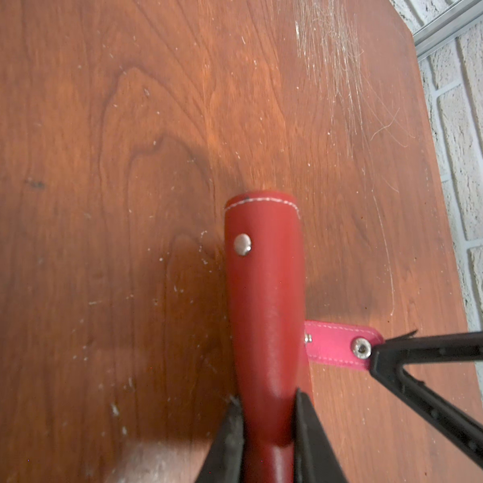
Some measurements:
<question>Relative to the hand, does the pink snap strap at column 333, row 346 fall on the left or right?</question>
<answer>right</answer>
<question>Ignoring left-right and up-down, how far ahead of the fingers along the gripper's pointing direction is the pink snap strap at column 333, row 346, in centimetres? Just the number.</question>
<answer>4.4</answer>
